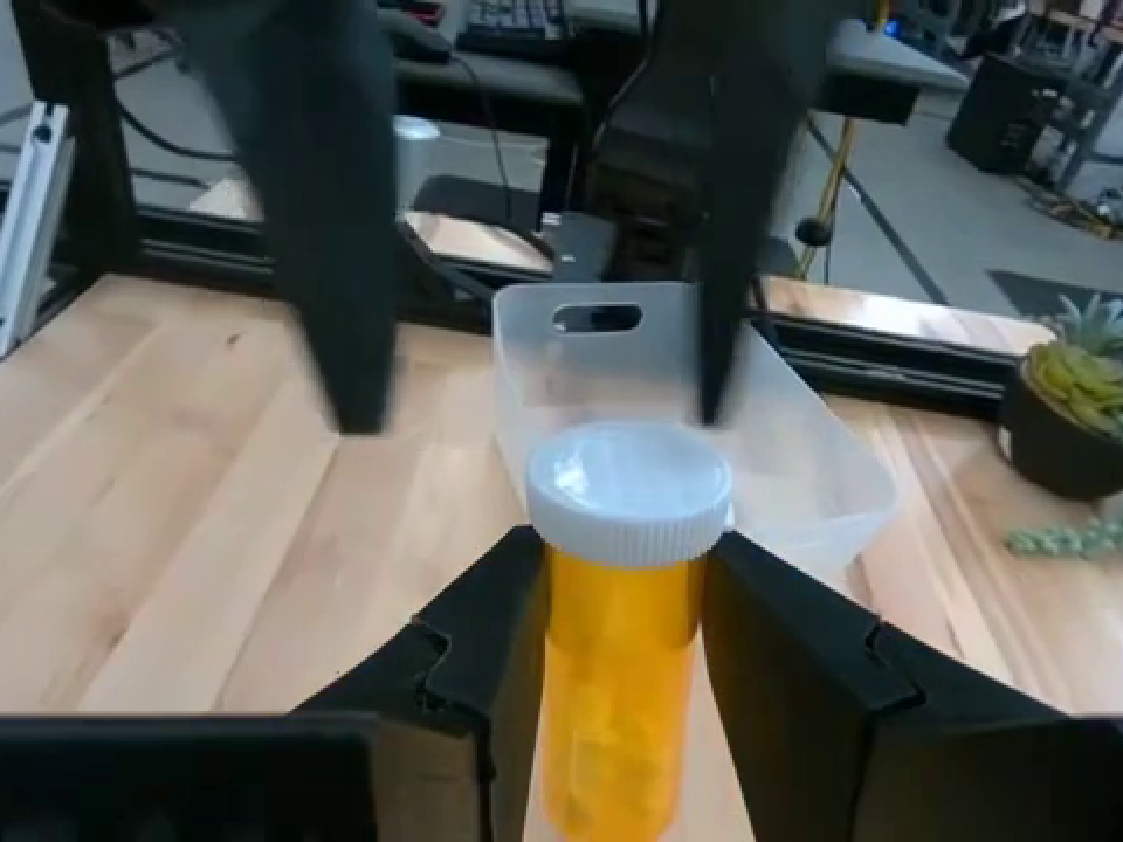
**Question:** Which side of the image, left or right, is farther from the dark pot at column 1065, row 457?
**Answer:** left

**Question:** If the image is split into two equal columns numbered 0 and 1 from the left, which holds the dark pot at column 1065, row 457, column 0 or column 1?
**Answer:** column 1

